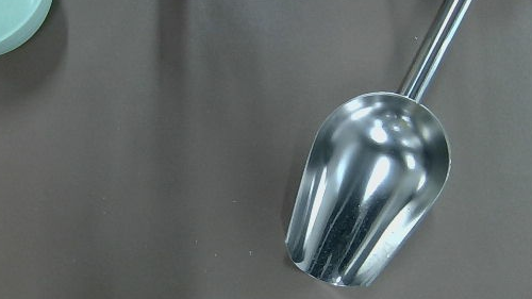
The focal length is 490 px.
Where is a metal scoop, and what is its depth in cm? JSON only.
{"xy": [378, 166], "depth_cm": 35.8}
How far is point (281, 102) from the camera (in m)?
0.405
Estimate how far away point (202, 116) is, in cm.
40.6
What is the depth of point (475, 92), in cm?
39.9
